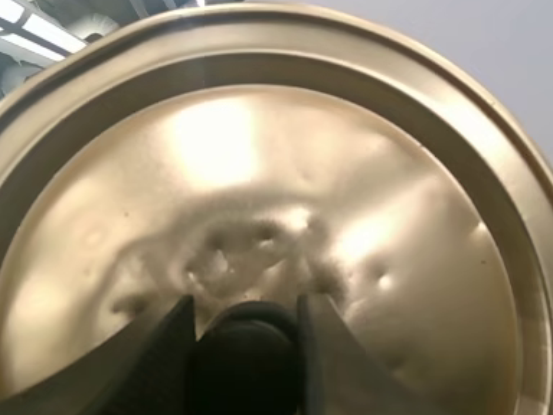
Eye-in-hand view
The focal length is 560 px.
**Question:** depth from camera for pixel <261, 375>
I need it in centimeters. Round it. Tell me briefly.
**Answer:** The scene depth at pixel <261, 375> is 12 cm.

**Question:** From the camera, how far is pixel <32, 28>? I need it in centimeters. Round it. Tell me briefly.
**Answer:** Pixel <32, 28> sits 286 cm from the camera.

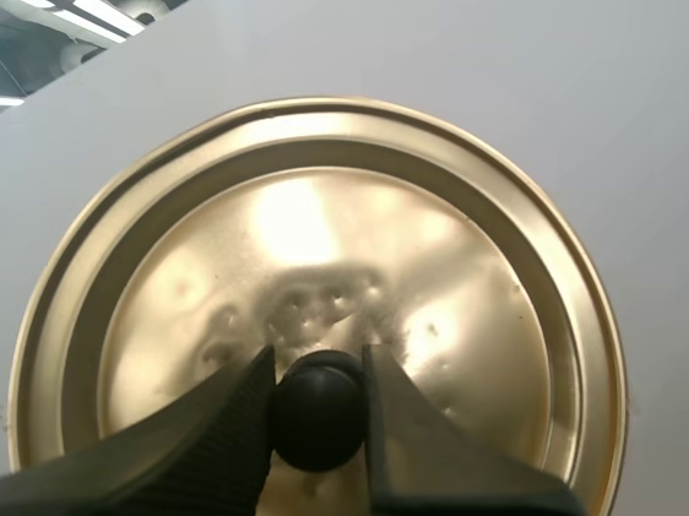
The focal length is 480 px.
**Question:** depth from camera for pixel <661, 414>
I need it in centimeters. Round it. Tell me briefly.
**Answer:** The scene depth at pixel <661, 414> is 28 cm.

**Question:** From the camera, how far is pixel <202, 243>? I need it in centimeters. Round it. Tell me briefly.
**Answer:** Pixel <202, 243> sits 15 cm from the camera.

